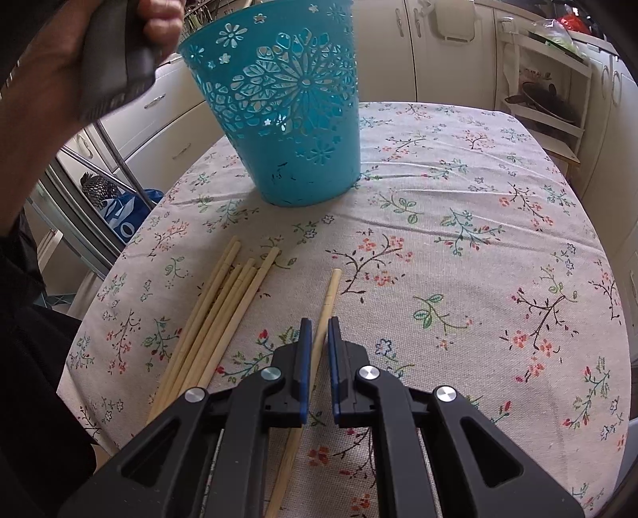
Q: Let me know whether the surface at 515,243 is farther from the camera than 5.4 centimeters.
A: Yes.
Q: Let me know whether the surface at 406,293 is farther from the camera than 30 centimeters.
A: No.
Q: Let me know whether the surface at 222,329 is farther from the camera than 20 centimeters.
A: No.
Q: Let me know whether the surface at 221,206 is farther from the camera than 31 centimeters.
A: No.
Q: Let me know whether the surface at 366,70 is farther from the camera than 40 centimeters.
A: Yes.
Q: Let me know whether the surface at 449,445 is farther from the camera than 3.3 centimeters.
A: Yes.
